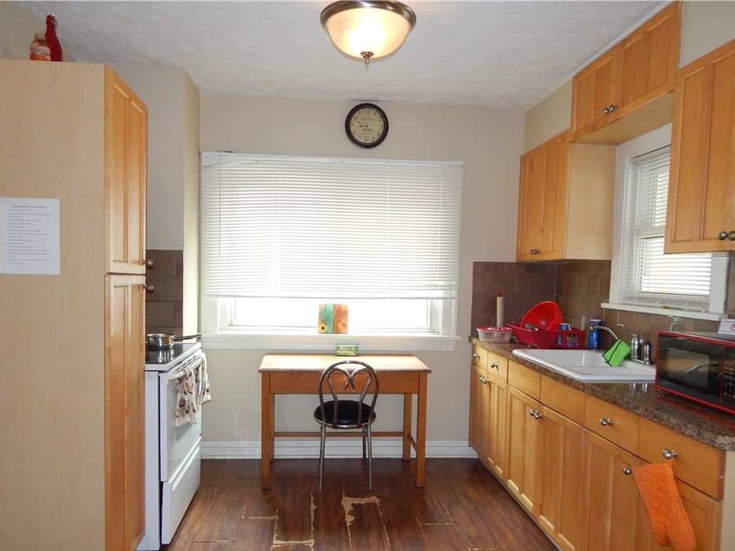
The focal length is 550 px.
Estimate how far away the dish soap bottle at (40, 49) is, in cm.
213.5
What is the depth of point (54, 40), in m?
2.227
